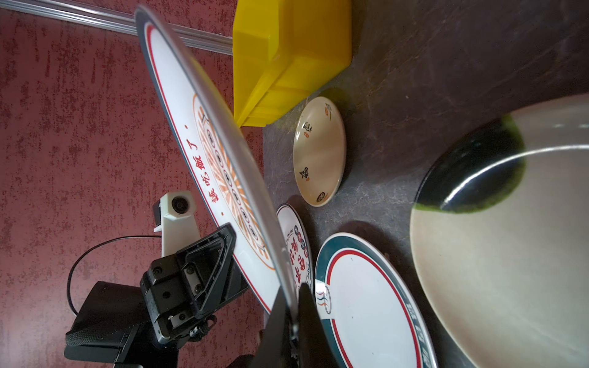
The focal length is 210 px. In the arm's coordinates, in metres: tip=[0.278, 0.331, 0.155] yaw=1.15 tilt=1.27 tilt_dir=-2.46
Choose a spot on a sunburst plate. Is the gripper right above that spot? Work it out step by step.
Sunburst plate: at (178, 105)
Going straight down, the gripper lands at: (475, 256)
Offset right in the image ≈ -0.077 m
Offset up in the image ≈ 0.098 m
Image right, in the arm's axes = (cos(yaw), sin(yaw)) = (cos(1.15), sin(1.15)) = (0.408, 0.913)
Image up, in the arm's axes = (-sin(yaw), cos(yaw)) = (-0.913, 0.408)
Move = offset right × image right + offset up × image up = -0.077 × (0.408, 0.913) + 0.098 × (-0.913, 0.408) = (-0.121, -0.030) m
Target = tip + move = (0.278, 0.331) + (-0.121, -0.030) = (0.157, 0.301) m
Distance to move = √((-0.121)² + (-0.030)²) = 0.125 m
Lined up (within 0.02 m)? 0.125 ≥ 0.02, so no
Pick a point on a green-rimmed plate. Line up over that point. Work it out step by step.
Green-rimmed plate: at (367, 303)
Going straight down, the gripper lands at: (475, 256)
Offset right in the image ≈ -0.099 m
Offset up in the image ≈ -0.084 m
Image right, in the arm's axes = (cos(yaw), sin(yaw)) = (cos(1.15), sin(1.15)) = (0.408, 0.913)
Image up, in the arm's axes = (-sin(yaw), cos(yaw)) = (-0.913, 0.408)
Move = offset right × image right + offset up × image up = -0.099 × (0.408, 0.913) + (-0.084) × (-0.913, 0.408) = (0.036, -0.125) m
Target = tip + move = (0.278, 0.331) + (0.036, -0.125) = (0.314, 0.206) m
Distance to move = √(0.036² + (-0.125)²) = 0.130 m
Lined up to begin with (within 0.02 m)? 0.130 ≥ 0.02, so no
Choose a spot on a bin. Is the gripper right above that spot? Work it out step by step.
Bin: at (287, 63)
Going straight down, the gripper lands at: (475, 256)
Offset right in the image ≈ -0.132 m
Offset up in the image ≈ 0.168 m
Image right, in the arm's axes = (cos(yaw), sin(yaw)) = (cos(1.15), sin(1.15)) = (0.408, 0.913)
Image up, in the arm's axes = (-sin(yaw), cos(yaw)) = (-0.913, 0.408)
Move = offset right × image right + offset up × image up = -0.132 × (0.408, 0.913) + 0.168 × (-0.913, 0.408) = (-0.207, -0.052) m
Target = tip + move = (0.278, 0.331) + (-0.207, -0.052) = (0.071, 0.279) m
Distance to move = √((-0.207)² + (-0.052)²) = 0.213 m
Lined up (within 0.02 m)? 0.213 ≥ 0.02, so no
